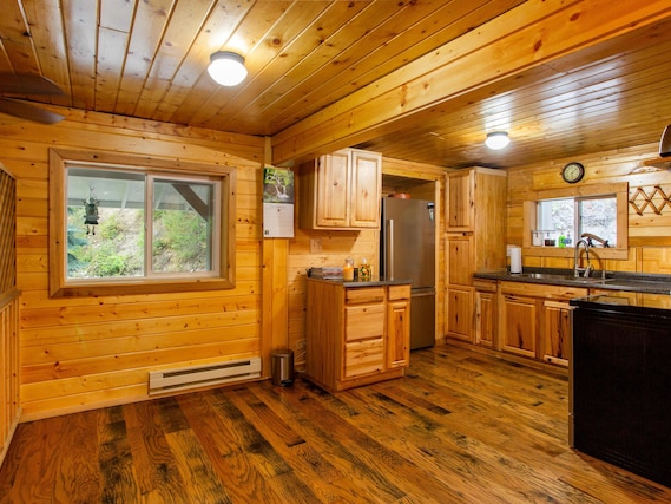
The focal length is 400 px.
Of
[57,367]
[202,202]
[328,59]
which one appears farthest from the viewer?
[202,202]

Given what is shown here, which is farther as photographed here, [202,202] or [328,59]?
[202,202]

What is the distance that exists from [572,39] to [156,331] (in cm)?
324

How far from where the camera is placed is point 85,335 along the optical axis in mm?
2968

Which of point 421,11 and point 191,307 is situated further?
point 191,307

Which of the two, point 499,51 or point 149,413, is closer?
point 499,51

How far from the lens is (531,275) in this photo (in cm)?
456

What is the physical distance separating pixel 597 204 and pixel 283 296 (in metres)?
3.53

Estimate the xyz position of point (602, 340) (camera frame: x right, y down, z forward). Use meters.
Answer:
(1.57, 0.52, 2.41)

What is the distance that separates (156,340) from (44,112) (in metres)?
1.83

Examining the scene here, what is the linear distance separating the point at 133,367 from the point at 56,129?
188 cm

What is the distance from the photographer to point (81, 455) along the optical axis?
233 cm

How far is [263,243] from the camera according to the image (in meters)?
3.65

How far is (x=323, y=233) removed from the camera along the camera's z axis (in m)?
4.03

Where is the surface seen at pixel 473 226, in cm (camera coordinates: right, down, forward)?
(164, -31, 483)

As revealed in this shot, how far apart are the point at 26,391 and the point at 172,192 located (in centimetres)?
180

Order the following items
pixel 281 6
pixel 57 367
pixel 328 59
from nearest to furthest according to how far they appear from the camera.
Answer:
pixel 281 6 < pixel 328 59 < pixel 57 367

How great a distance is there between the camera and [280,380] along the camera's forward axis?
352cm

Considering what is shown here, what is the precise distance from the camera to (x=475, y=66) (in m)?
1.87

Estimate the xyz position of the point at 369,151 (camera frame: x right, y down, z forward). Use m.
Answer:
(0.34, -1.00, 4.01)

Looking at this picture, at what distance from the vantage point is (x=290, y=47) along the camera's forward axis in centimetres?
204

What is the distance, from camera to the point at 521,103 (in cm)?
288

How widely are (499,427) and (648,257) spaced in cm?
253
